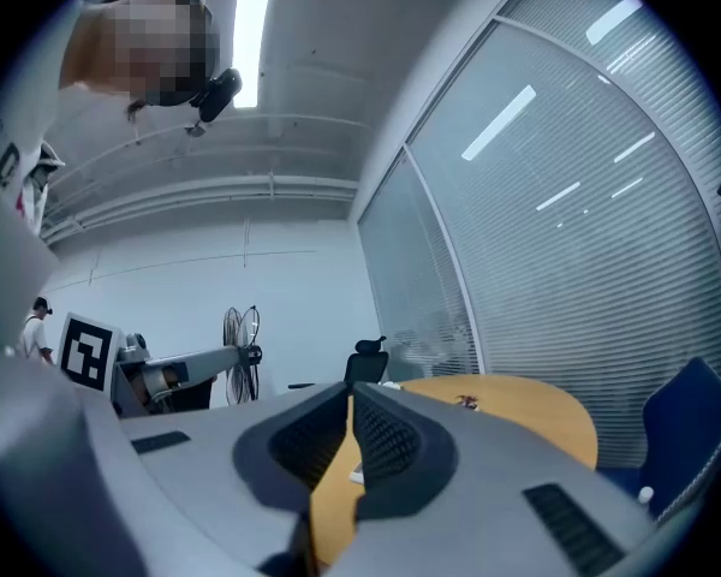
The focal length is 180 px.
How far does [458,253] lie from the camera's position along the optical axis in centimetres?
95.0

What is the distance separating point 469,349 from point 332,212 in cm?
231.8

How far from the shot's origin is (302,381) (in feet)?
5.400

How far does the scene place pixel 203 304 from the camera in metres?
1.520

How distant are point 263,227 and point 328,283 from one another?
1.086 metres

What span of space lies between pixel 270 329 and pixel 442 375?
160.8 centimetres

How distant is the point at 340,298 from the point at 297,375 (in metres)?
0.947

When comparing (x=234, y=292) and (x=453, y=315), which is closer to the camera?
(x=453, y=315)

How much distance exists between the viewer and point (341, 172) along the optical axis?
240.8 cm

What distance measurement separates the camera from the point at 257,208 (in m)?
2.068

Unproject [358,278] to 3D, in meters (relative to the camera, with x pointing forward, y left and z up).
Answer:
(2.160, 0.021, 0.123)

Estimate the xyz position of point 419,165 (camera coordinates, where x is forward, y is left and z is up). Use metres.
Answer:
(1.110, -0.425, 0.873)

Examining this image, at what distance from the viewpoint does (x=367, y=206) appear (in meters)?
1.863

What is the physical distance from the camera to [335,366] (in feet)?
5.869

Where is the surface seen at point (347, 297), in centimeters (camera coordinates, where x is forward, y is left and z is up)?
(206.4, 14.5, -10.4)

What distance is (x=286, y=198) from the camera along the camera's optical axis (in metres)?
2.262

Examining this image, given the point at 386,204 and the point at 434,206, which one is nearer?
the point at 434,206

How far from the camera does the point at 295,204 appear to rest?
2.277m

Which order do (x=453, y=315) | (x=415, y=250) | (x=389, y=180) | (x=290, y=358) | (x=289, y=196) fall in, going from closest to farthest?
1. (x=453, y=315)
2. (x=415, y=250)
3. (x=389, y=180)
4. (x=290, y=358)
5. (x=289, y=196)

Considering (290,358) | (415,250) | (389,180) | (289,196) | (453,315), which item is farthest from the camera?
(289,196)

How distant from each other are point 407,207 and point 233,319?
1.622m

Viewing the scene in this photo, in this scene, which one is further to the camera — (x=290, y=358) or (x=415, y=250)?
(x=290, y=358)

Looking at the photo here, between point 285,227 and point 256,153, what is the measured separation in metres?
1.135
